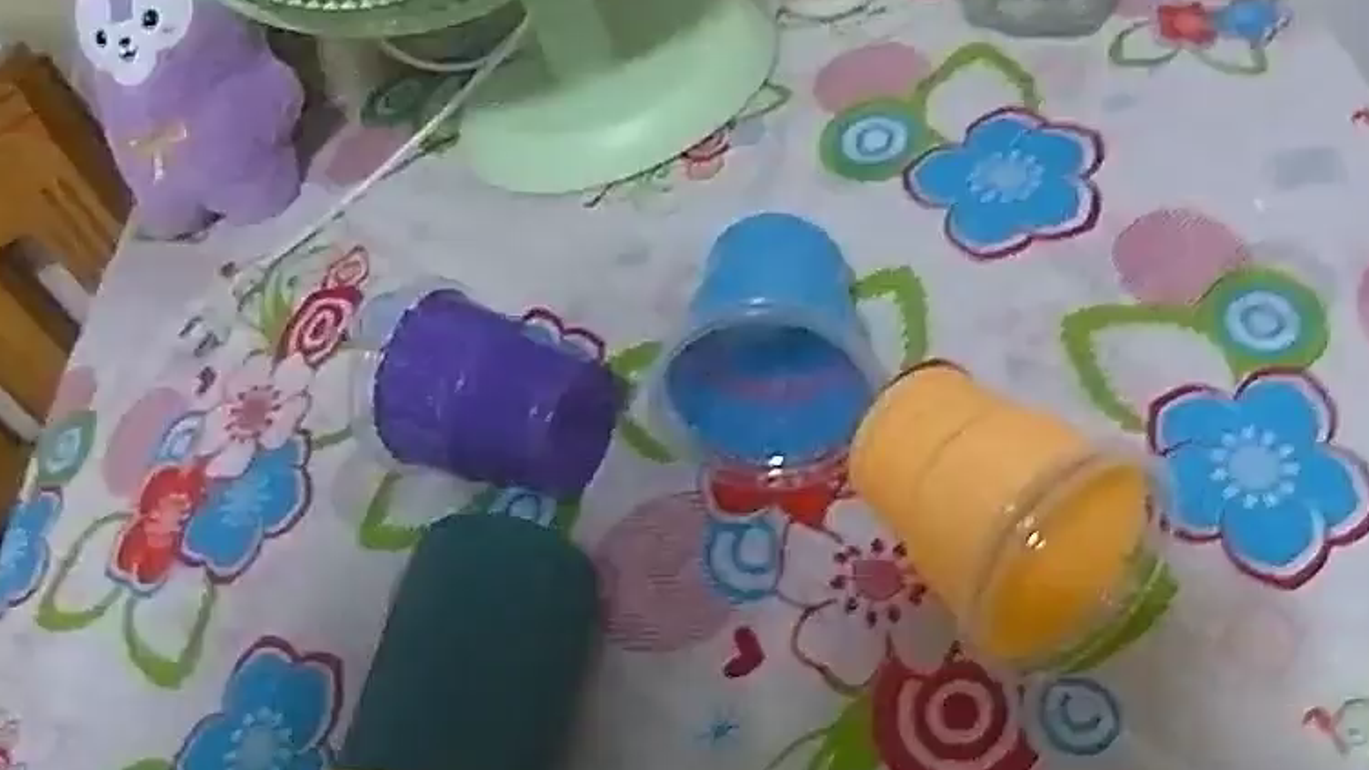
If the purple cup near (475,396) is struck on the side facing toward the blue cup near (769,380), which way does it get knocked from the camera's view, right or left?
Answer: Left.
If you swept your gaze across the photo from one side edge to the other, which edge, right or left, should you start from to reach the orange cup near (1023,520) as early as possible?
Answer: Right.
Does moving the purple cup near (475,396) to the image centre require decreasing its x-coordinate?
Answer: No.
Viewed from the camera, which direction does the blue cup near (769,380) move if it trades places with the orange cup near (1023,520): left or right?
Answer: Right.
